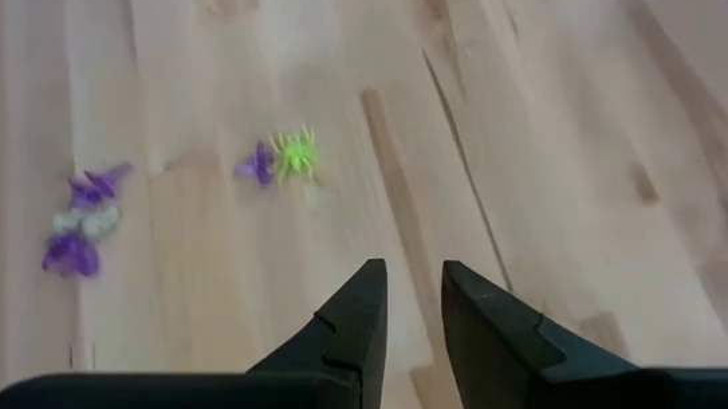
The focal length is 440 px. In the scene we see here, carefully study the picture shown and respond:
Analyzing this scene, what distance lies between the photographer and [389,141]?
24.2 centimetres

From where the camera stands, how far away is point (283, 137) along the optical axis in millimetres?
252

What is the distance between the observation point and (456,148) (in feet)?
0.77

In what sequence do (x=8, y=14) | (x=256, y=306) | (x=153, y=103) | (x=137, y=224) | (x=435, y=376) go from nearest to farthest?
(x=435, y=376)
(x=256, y=306)
(x=137, y=224)
(x=153, y=103)
(x=8, y=14)

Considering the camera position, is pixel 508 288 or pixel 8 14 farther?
pixel 8 14

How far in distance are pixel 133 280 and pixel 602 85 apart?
277mm

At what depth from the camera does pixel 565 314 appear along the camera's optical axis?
0.20 metres

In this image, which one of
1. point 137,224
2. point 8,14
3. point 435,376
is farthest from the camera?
point 8,14

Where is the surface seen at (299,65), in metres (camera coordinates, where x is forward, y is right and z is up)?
(0.266, -0.039, 0.084)

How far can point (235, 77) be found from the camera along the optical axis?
0.27 m

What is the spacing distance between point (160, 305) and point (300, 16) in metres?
0.19

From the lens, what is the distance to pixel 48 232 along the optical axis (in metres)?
0.26

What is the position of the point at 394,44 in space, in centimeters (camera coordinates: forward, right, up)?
(26.0, 1.9, 9.5)

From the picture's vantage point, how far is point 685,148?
0.22 meters

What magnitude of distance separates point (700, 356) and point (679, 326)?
1.5cm

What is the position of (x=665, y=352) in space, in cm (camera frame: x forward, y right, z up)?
(19.1, 13.8, -6.7)

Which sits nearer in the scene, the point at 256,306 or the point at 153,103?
the point at 256,306

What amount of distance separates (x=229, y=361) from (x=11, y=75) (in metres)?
0.24

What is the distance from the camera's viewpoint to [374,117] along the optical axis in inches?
9.76

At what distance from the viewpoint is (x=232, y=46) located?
0.28 meters

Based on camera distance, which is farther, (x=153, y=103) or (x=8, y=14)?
(x=8, y=14)

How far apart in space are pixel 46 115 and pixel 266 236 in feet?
0.56

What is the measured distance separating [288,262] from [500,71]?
158mm
